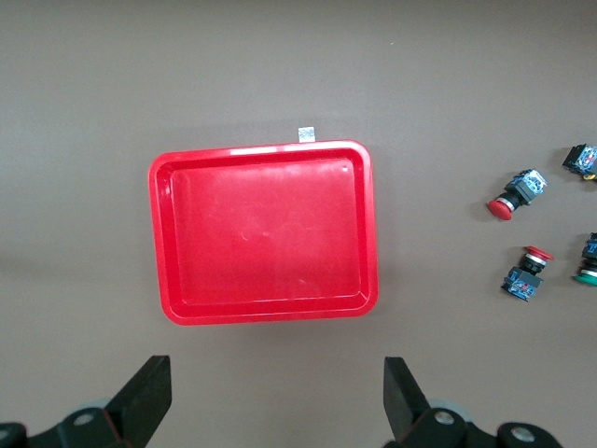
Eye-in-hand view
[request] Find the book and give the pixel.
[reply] This image doesn't seem to have a book in it.
[request] Please tell me the depth of the point at 81,19 as seen from the camera. Tell me briefly.
[reply] It's roughly 0.547 meters from the lens.
[request] Point to the red tray, then give the depth in meters.
[reply] 158,234, 0.544 meters
[request] Where along the depth axis is the point at 79,297, counting from the camera? Tell me briefly.
[reply] Roughly 0.589 meters.
